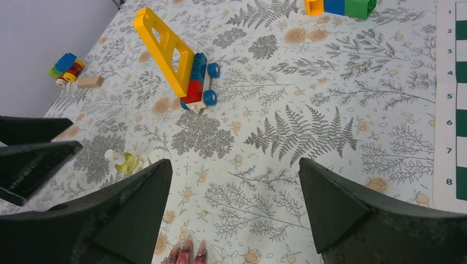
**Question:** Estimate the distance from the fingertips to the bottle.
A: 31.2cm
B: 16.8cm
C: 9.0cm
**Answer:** A

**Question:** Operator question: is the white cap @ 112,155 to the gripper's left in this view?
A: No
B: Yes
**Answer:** B

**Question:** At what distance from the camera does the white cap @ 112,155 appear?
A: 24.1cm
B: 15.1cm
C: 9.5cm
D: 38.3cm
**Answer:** D

